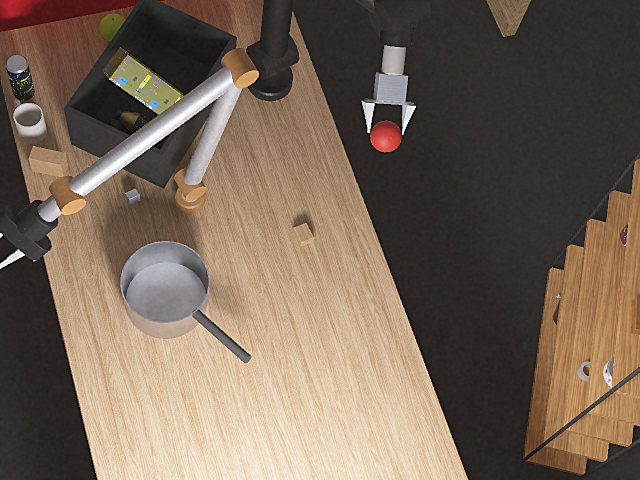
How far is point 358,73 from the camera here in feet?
11.699

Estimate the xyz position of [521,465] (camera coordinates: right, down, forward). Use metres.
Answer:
(0.583, 0.653, 3.070)

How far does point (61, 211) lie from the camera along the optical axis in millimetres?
2196

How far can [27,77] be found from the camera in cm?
259.2

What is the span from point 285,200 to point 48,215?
25.17 inches

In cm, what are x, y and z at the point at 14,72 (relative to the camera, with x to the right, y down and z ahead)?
(-73.5, -40.3, 255.2)

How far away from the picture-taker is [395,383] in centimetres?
247.4

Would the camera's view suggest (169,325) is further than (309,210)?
No

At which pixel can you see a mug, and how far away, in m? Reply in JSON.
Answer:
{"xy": [29, 122], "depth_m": 2.644}

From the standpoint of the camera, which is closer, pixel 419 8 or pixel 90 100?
pixel 419 8

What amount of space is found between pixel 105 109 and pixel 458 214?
123.5 centimetres

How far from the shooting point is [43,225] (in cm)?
222.0

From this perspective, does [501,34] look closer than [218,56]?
No

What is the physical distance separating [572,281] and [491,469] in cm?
59.6

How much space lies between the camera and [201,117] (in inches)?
104.24

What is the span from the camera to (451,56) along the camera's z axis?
3.637 meters

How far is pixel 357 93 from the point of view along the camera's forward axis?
3532 mm

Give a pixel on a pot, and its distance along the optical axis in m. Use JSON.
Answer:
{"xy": [170, 293], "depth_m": 2.499}

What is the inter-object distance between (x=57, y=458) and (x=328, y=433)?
92.5cm
